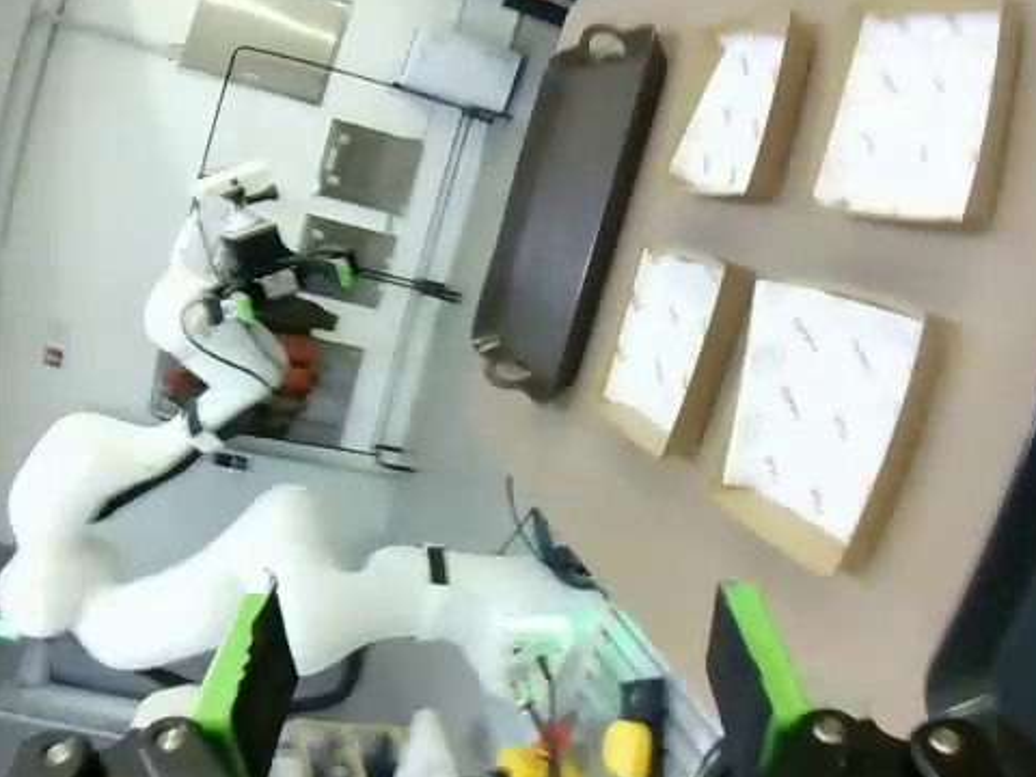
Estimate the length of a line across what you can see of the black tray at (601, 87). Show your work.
True span ≈ 41.3 cm
Edge pixels: (512, 388), (617, 32)
Span in the image = √((617 - 512)² + (388 - 32)²) = 371 px
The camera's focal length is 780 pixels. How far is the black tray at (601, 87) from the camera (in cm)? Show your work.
Depth = focal length × true span / span in the image = 780 × 41.3 / 371 = 86.8 cm
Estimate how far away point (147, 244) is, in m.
3.777
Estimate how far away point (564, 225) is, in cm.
83.8
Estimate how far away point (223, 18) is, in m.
3.618
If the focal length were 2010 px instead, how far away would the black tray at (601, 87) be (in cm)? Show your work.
Depth = focal length × true span / span in the image = 2010 × 41.3 / 371 = 223.8 cm
